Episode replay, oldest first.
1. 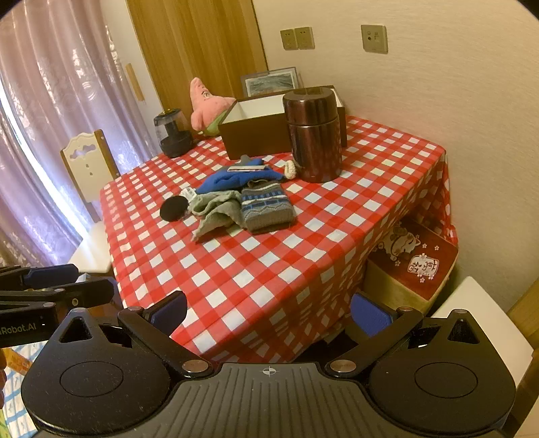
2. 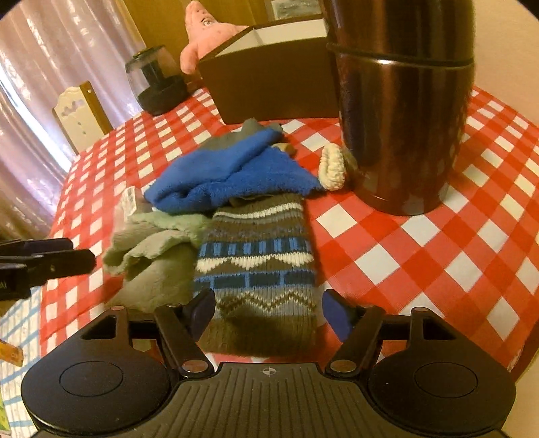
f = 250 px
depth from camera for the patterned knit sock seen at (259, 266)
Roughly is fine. 19 cm.
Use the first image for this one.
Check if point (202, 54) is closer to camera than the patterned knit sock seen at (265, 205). No.
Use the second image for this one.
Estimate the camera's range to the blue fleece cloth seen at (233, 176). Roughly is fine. 25 cm.
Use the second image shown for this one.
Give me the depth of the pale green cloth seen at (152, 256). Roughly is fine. 19 cm.
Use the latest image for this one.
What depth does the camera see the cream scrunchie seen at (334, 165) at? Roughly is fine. 22 cm.
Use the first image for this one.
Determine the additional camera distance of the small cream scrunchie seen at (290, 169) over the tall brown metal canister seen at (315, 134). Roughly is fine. 9 cm.
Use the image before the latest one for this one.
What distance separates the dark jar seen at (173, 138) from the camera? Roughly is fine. 81 cm.
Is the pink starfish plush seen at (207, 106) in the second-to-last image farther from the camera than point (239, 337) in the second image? Yes.
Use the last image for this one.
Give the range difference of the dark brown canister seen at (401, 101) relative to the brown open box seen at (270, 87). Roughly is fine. -17 cm.
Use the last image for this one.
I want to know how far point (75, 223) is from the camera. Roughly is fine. 36 cm.
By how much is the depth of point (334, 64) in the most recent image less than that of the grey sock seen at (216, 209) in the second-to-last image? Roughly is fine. 32 cm.
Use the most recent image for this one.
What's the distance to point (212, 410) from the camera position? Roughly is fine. 4 cm.
